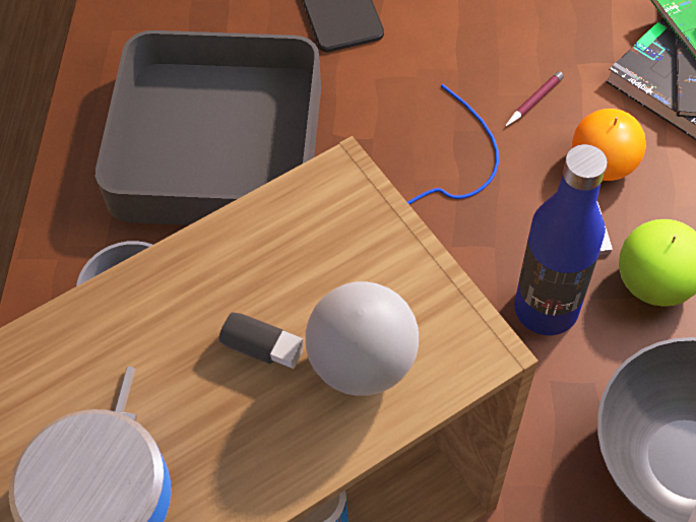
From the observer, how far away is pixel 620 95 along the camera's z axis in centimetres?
114.0

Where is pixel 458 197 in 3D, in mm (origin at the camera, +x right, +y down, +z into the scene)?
(109, -62, 1078)

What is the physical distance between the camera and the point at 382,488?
0.924m

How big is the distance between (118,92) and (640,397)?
1.903 ft

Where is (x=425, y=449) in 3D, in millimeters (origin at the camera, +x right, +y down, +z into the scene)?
(66, 161, 940)

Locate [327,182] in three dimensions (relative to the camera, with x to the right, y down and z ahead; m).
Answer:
(-0.014, -0.053, 0.744)

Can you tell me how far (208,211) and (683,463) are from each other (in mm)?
485

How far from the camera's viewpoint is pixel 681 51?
112.9cm

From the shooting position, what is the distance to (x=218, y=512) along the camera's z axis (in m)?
0.631

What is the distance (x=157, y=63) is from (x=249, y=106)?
0.383 ft

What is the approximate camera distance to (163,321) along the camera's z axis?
2.276 feet

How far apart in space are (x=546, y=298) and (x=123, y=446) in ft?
1.475

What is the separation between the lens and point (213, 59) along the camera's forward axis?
1.163m

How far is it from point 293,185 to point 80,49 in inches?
21.46

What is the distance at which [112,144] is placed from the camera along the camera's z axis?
1086mm

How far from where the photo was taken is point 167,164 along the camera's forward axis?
1.108 meters

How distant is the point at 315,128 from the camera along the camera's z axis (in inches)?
43.73
